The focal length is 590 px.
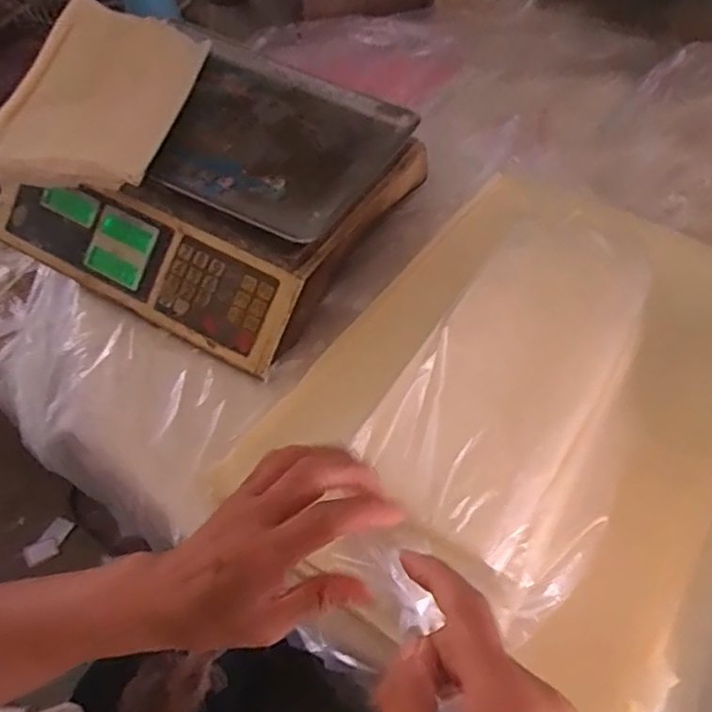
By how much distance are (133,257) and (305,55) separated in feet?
1.44

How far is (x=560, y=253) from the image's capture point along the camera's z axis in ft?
1.32

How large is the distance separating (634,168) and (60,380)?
0.66 m

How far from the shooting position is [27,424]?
598 mm

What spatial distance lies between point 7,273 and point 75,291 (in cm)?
14.6

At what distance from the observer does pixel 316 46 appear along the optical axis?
85.3 centimetres

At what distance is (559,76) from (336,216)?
0.51 meters

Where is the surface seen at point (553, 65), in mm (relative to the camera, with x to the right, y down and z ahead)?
(292, -427, 861)

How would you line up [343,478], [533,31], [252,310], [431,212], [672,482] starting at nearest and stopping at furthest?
[343,478] → [672,482] → [252,310] → [431,212] → [533,31]

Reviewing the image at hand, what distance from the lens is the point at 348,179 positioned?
59.5cm

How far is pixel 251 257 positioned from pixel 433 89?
18.50 inches

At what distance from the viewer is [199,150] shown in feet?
2.02

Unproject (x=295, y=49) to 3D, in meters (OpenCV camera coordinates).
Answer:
(-0.081, -0.426, 0.847)

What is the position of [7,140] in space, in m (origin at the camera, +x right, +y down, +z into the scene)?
(-0.301, -0.186, 0.548)

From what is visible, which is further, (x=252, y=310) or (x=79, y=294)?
(x=79, y=294)

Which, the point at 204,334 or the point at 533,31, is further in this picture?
the point at 533,31

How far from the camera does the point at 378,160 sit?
2.032 ft

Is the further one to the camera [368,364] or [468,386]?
[368,364]

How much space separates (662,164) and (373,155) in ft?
1.08

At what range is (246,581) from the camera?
11.07 inches

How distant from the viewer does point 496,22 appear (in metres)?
0.89

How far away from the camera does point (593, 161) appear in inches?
28.44

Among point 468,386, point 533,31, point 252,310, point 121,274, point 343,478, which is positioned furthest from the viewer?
point 533,31
